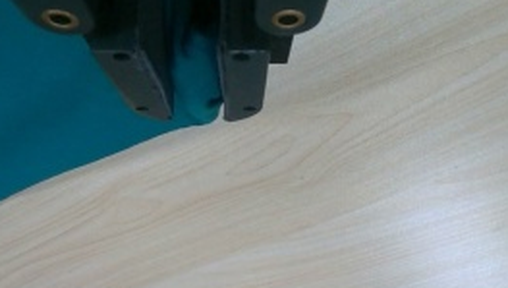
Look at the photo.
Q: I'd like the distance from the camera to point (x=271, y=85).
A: Point (x=271, y=85) sits about 0.172 m away.
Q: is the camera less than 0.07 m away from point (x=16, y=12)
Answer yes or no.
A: no
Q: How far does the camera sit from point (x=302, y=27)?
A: About 0.074 m.
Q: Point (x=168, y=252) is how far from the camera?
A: Around 0.232 m.
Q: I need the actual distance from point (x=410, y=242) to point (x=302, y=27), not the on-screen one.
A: That's roughly 0.177 m.
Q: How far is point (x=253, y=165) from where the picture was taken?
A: Point (x=253, y=165) sits about 0.195 m away.
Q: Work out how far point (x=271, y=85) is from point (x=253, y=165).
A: That's roughly 0.041 m.
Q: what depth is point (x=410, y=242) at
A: That's 0.220 m.
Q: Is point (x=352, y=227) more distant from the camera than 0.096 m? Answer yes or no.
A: yes
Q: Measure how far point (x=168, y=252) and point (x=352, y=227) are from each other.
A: 0.099 m
